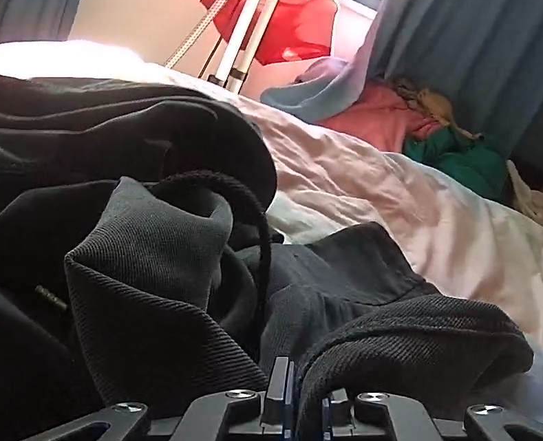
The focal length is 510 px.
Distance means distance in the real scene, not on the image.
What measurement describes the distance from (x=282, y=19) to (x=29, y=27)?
0.956m

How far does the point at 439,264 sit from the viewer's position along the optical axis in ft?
1.954

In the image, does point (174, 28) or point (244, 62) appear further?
point (174, 28)

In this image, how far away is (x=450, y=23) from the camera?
1634mm

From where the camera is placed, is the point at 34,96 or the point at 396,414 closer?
the point at 396,414

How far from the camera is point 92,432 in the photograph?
8.3 cm

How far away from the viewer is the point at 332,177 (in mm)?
687

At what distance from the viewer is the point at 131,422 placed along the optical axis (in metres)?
0.085

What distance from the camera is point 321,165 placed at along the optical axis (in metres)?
0.700

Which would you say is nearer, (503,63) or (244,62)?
(244,62)

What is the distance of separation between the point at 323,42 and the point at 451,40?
0.563 meters

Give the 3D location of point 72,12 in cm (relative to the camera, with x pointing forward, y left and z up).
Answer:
(164.8, 73.2, 76.3)

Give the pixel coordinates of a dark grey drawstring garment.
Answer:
(164, 267)

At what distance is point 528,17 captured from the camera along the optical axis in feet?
5.250

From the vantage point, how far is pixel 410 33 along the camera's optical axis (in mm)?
1518

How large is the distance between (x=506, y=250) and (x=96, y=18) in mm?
1615

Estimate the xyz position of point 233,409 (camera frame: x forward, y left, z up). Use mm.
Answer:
(95, 8, -37)

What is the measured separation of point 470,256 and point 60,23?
1.634m
